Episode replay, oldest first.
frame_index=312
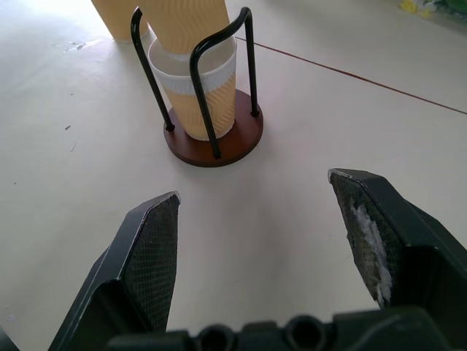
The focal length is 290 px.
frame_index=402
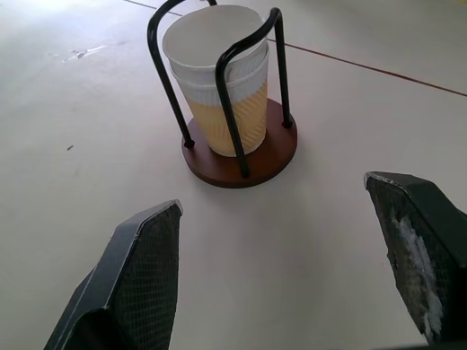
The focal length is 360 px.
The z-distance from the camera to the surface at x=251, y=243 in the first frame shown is 8.9 inches.
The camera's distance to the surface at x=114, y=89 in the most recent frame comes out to 14.8 inches.
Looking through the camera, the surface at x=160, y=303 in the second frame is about 3.2 inches away.
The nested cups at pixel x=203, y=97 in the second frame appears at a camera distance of 9.4 inches.
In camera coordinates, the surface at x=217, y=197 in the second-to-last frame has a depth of 9.8 inches.
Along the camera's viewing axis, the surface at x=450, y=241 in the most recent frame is 2.4 inches out.
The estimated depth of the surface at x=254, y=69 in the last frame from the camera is 9.1 inches.
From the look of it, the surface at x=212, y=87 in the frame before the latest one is 8.5 inches from the camera.
